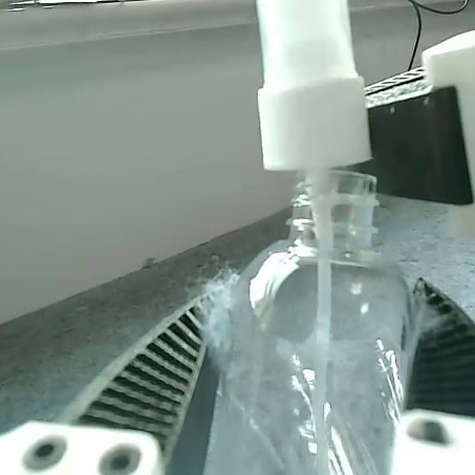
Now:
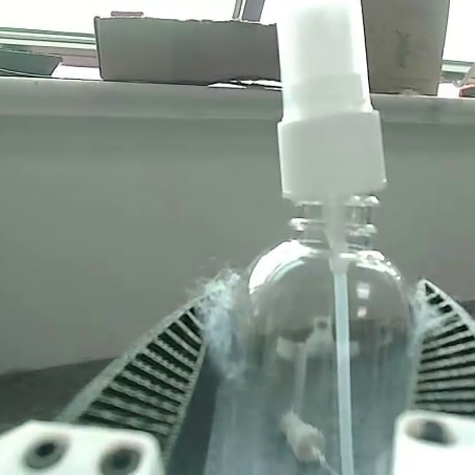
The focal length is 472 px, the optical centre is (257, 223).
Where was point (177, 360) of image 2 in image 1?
on the gripper
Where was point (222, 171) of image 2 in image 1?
[41, 109]
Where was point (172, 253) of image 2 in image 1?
[7, 210]
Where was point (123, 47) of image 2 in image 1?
out of view
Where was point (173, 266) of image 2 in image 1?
[13, 224]
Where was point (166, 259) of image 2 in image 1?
[2, 218]
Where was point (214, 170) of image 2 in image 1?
[31, 109]
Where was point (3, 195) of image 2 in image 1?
out of view
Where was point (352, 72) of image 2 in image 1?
moved
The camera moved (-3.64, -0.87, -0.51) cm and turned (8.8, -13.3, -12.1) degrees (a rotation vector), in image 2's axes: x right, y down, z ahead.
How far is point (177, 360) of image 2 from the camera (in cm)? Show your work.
In image 1: it moves with the camera, so can't triangulate
Depth by eye ≈ 10.6 cm
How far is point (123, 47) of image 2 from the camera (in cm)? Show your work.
In image 1: out of view, so can't triangulate
Depth by eye ≈ 39.5 cm
